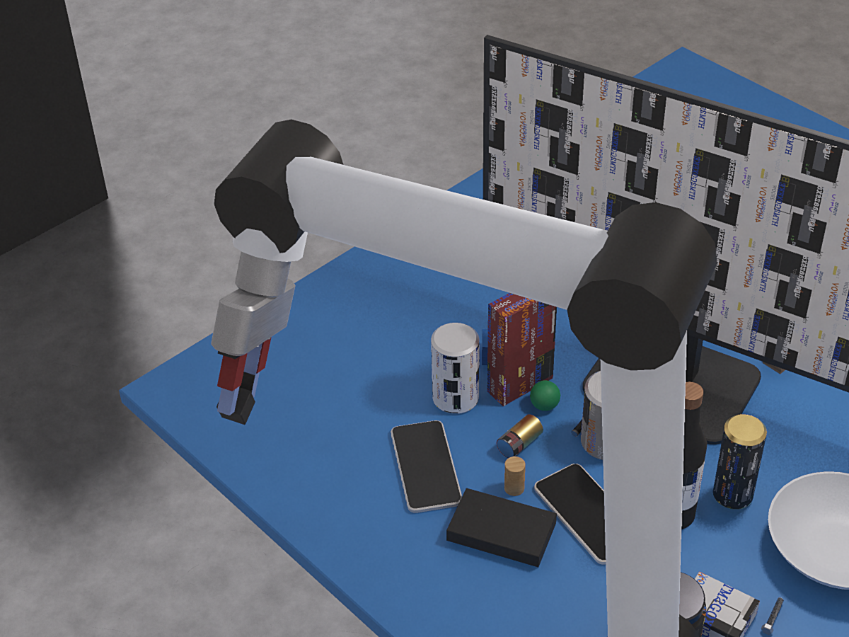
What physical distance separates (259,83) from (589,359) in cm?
212.3

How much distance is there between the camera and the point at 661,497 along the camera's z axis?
1.337m

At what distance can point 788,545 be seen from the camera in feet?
5.991

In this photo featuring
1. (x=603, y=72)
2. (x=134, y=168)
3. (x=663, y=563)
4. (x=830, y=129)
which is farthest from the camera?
(x=134, y=168)

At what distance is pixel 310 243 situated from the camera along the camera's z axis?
3.466m

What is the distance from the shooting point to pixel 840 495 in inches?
73.71

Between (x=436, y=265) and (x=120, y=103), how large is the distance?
108.84 inches

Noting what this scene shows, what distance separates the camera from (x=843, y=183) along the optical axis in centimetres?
169.0

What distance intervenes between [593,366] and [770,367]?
0.256m

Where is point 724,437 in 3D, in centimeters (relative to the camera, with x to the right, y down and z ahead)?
(38.1, 15.0, 181.6)

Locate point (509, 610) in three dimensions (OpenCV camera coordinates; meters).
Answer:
(0.106, 0.363, 1.779)

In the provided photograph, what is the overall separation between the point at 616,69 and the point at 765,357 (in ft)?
7.171

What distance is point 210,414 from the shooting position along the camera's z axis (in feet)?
6.667

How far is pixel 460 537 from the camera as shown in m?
1.843

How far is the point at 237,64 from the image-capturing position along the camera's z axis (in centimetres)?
403.7

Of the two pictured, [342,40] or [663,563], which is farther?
[342,40]
